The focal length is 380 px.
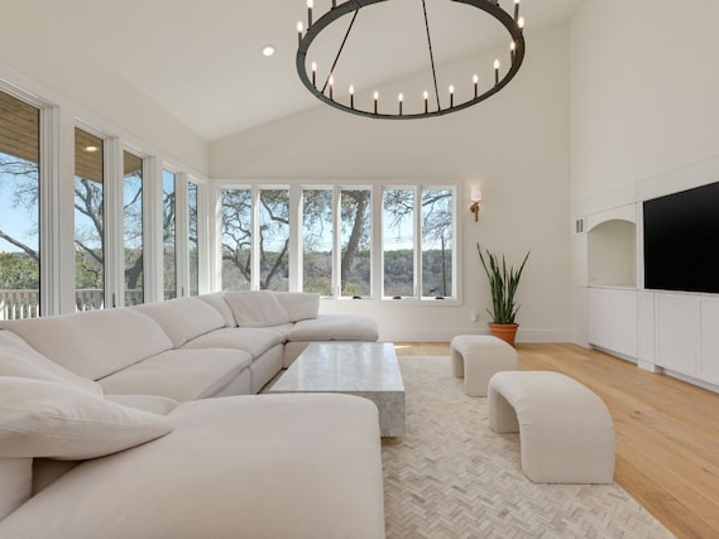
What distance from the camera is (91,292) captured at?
3.28 meters

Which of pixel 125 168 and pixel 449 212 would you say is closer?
pixel 125 168

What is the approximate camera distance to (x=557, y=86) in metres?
5.36

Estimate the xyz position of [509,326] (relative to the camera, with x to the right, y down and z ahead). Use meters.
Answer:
(1.98, 0.75, 4.95)

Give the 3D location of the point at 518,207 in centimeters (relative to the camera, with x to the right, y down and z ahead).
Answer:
(229, -89, 541)

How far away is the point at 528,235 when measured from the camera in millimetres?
5387

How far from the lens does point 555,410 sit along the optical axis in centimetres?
181

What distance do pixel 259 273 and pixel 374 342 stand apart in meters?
2.53

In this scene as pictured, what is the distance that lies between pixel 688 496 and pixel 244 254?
5.23 meters

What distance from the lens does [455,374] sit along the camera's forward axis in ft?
11.6

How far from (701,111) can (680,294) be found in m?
1.61

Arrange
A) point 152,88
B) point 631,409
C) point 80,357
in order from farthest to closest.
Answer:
point 152,88 → point 631,409 → point 80,357

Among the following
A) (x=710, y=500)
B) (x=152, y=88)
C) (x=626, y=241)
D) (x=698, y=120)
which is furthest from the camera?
(x=626, y=241)

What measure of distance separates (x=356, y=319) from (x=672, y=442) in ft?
9.45

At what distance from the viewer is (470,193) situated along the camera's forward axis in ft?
17.8

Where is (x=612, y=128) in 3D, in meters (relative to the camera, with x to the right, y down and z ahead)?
(3.00, -1.67, 4.44)

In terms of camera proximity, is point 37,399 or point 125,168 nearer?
point 37,399

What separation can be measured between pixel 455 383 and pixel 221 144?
4.54 meters

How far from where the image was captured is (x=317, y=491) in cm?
91

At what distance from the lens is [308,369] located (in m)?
2.57

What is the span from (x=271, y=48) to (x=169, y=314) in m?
2.78

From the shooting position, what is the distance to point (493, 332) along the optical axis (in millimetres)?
5058

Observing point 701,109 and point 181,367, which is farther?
point 701,109
